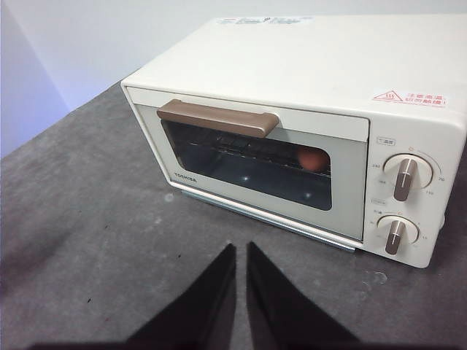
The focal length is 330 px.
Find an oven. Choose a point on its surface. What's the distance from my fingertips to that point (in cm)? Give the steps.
Where the fingertips would meet: pixel (241, 253), depth: about 12.3 cm
Oven: pixel (306, 65), depth: about 33.5 cm
Ahead = object depth - fingertip depth = 33.5 - 12.3 = 21.2 cm
Right of the fingertips: about 6.8 cm
Down from the fingertips: about -14.0 cm
Total distance = sqrt(ahead^2 + right^2 + down^2) = sqrt(21.2^2 + 6.8^2 + (-14.0)^2) = 26.3 cm
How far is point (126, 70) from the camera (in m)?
1.035
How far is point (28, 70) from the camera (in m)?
1.186
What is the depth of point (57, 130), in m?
0.782
